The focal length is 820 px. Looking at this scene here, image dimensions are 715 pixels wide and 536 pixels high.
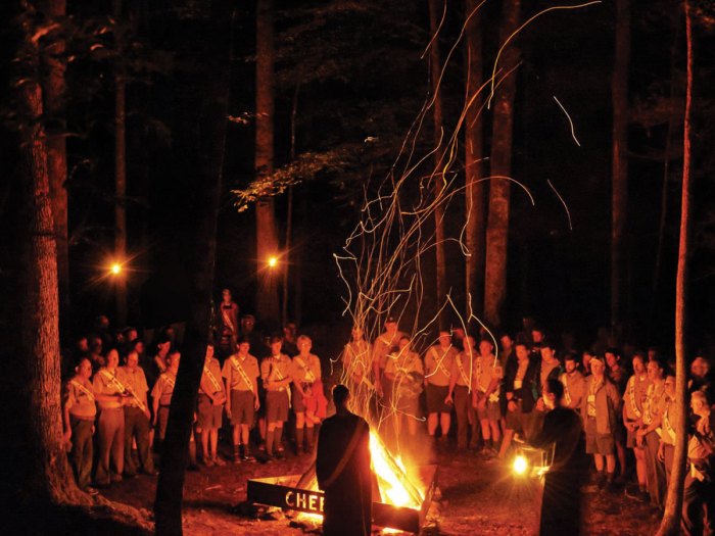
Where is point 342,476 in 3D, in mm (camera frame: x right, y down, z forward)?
(-145, 2035, 8008)

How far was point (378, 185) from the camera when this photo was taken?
2183 cm

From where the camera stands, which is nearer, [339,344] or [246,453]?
[246,453]

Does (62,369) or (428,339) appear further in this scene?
(428,339)

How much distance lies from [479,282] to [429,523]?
869 cm

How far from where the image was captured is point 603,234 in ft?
87.9

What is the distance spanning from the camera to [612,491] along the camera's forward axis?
12391 millimetres

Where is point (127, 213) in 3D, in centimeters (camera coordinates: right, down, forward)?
(-844, -198, 3006)

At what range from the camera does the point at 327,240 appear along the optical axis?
2905 cm

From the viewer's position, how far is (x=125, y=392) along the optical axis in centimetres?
1273

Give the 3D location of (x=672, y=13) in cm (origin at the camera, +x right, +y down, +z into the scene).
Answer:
(720, -582, 1875)

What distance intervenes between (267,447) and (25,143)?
27.5ft

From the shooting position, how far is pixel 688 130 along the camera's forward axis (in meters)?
10.3

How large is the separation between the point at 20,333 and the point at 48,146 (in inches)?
93.8

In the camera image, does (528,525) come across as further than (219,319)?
No

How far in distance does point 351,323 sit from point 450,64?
30.4ft

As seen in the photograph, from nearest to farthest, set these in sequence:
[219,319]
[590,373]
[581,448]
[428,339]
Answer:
[581,448] → [590,373] → [219,319] → [428,339]

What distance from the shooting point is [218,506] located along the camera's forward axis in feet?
38.5

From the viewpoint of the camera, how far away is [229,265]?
29234 mm

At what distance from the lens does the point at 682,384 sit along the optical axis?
10.0 meters

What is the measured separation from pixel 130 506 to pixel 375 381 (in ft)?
18.4

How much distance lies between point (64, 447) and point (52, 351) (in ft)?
4.17

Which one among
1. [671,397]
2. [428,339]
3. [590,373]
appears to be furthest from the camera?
[428,339]
